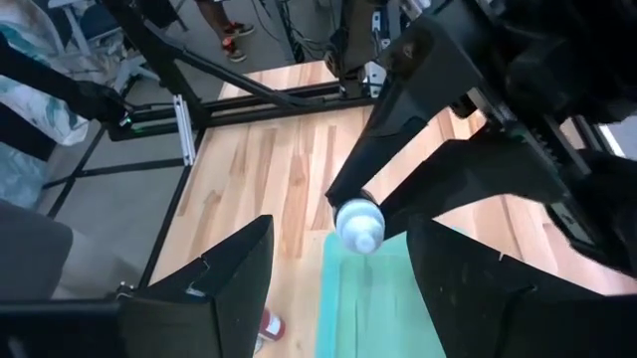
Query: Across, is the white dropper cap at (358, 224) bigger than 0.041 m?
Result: No.
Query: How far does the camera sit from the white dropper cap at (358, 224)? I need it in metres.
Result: 0.110 m.
